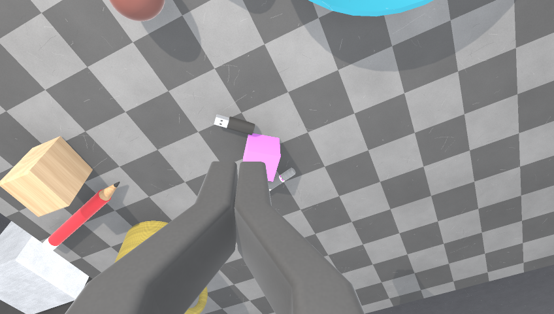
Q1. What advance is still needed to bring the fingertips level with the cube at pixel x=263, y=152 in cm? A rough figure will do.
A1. 16

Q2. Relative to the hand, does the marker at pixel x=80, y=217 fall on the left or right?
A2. left

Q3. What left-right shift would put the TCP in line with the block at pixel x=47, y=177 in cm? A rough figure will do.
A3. 18 left

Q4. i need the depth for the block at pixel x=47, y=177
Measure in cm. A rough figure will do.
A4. 28

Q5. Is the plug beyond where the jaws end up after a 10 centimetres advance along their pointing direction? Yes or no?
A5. Yes

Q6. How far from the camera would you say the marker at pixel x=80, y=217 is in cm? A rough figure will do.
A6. 36

